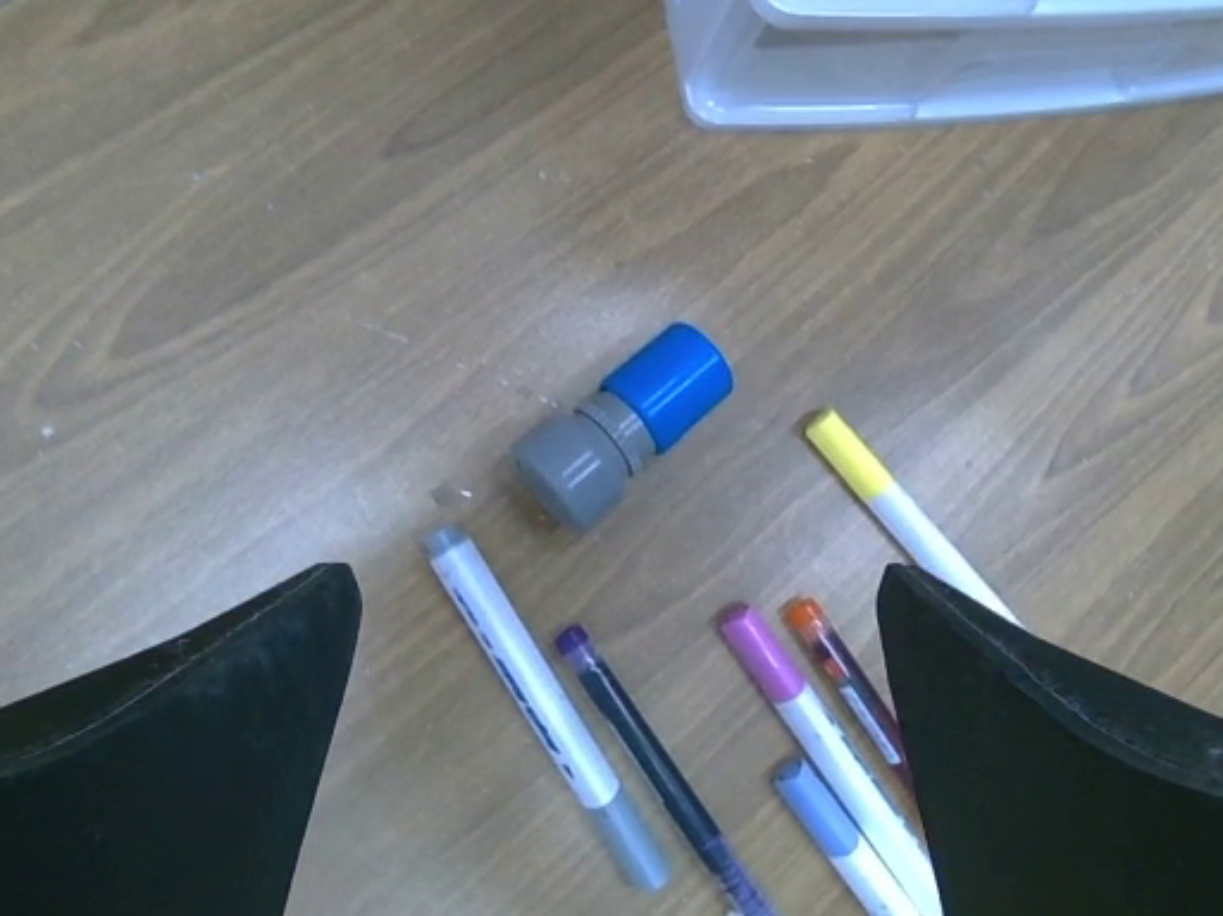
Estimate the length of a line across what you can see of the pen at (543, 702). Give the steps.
Actual span ≈ 12.2 cm
Opposite edges: (437, 530), (657, 887)
Apparent span = √((657 - 437)² + (887 - 530)²) = 419 px
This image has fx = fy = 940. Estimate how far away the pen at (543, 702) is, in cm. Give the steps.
Distance = focal length · actual span / apparent span = 940 · 12.2 / 419 = 27.4 cm
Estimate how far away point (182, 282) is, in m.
0.262
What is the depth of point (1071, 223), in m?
0.329
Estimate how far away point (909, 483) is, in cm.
30.8
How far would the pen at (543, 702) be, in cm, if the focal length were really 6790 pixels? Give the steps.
Distance = focal length · actual span / apparent span = 6790 · 12.2 / 419 = 197.7 cm
